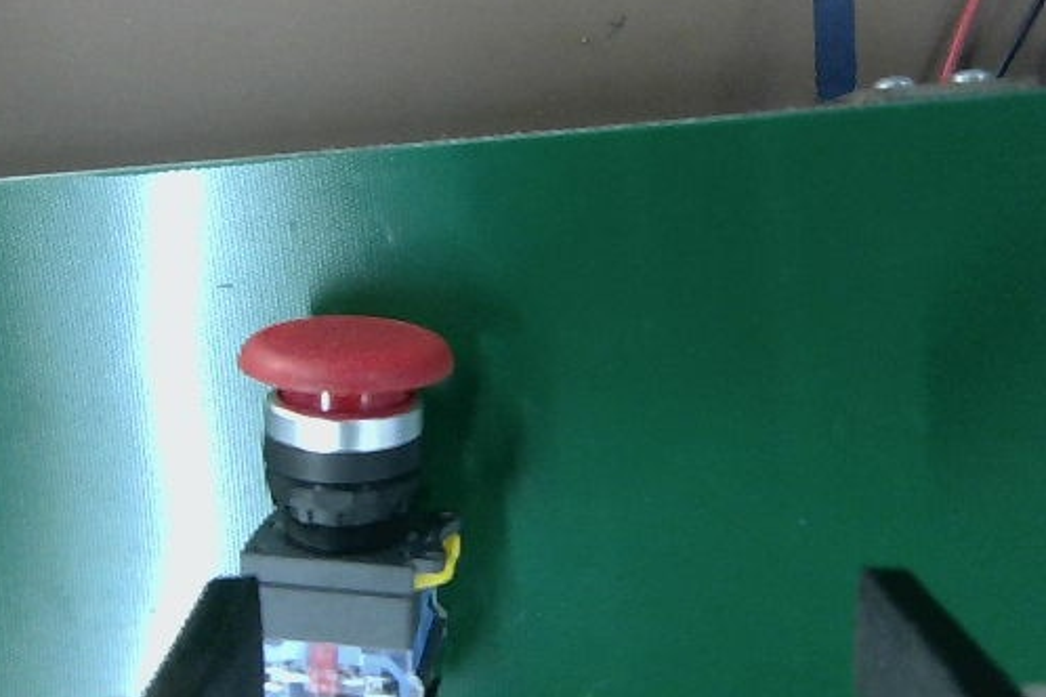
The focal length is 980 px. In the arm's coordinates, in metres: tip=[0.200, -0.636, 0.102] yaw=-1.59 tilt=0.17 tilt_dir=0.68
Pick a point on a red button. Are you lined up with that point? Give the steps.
Red button: pixel (335, 353)
Where the gripper would land: (560, 532)
Error right in the image ~ -0.040 m
Error up in the image ~ 0.038 m
Image right, in the arm's axes = (cos(yaw), sin(yaw)) = (cos(-1.59), sin(-1.59)) = (-0.019, -1.000)
Image up, in the arm's axes = (-sin(yaw), cos(yaw)) = (1.000, -0.019)
Move = error right * image right + error up * image up = -0.040 * (-0.019, -1.000) + 0.038 * (1.000, -0.019) = (0.039, 0.039) m
New position = tip + move = (0.200, -0.636) + (0.039, 0.039) = (0.239, -0.597) m
Distance to move = sqrt(0.039**2 + 0.039**2) = 0.055 m
Lined up (within 0.02 m)? 0.055 >= 0.02, so no
